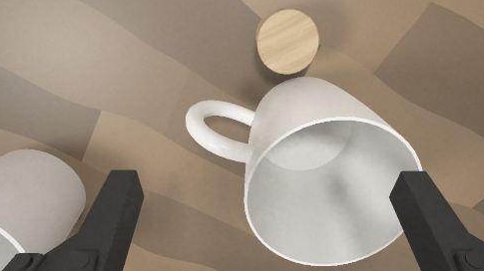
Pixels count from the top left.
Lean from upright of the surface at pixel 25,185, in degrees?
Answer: 3°.
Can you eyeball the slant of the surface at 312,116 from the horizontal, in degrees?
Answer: 90°.
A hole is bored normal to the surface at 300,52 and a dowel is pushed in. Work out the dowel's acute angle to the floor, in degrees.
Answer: 90°.
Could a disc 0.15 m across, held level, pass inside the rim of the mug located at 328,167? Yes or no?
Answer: No.
